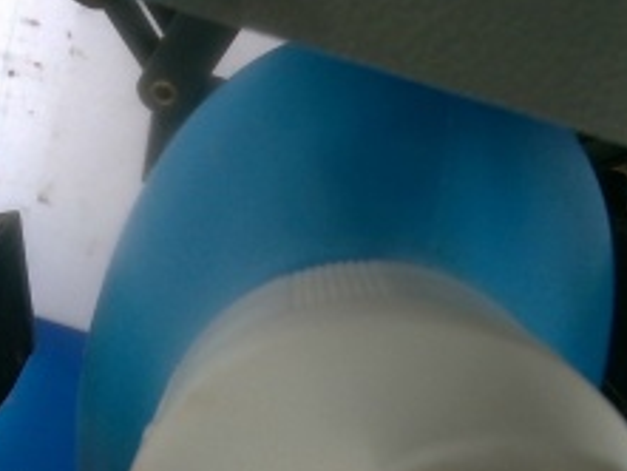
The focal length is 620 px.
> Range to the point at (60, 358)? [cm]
About 34.2 cm.
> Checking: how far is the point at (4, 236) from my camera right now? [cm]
About 10.1 cm.
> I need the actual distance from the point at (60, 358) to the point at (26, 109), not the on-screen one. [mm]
About 147 mm.
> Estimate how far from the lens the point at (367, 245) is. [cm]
About 7.5 cm.
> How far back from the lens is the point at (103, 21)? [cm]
About 33.0 cm.
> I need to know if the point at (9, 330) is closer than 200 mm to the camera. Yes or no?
Yes.
